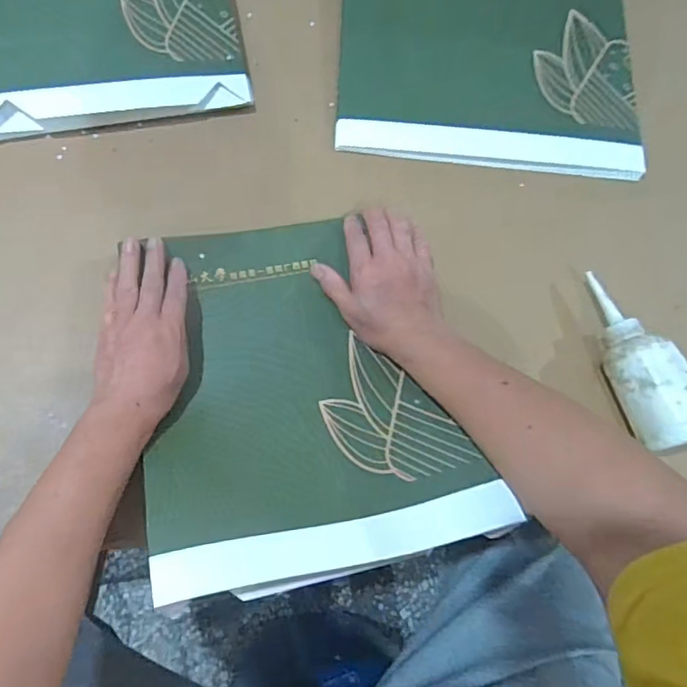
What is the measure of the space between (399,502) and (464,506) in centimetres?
4.7

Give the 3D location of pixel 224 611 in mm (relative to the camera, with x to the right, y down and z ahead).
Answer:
(-238, 526, 999)

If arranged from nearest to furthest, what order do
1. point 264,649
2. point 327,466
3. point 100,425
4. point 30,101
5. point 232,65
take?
point 100,425 < point 327,466 < point 30,101 < point 232,65 < point 264,649

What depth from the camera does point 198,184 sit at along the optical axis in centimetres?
51.9

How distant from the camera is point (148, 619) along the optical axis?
3.152ft

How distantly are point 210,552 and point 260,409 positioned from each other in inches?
5.09

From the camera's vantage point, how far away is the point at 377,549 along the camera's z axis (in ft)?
1.258

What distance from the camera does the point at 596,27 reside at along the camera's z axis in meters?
0.617

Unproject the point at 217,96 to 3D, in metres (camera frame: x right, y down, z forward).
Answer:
(-0.132, -0.253, 0.525)

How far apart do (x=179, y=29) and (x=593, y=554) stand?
1.905 feet

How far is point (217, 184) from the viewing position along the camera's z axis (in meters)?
0.523

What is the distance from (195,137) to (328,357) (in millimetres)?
269

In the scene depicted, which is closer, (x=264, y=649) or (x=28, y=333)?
(x=28, y=333)

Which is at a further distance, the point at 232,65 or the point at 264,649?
the point at 264,649

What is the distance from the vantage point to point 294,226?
518mm

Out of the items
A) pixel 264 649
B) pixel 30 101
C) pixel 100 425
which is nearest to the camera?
pixel 100 425

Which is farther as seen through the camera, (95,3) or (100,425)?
(95,3)

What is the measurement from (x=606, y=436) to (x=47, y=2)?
0.632 meters

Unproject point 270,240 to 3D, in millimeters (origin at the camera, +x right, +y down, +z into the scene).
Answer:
(-75, -101, 507)

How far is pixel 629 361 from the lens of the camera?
1.592ft

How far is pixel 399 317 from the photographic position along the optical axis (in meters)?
0.454

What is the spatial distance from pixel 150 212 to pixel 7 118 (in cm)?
16.3

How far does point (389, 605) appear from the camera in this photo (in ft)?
3.465
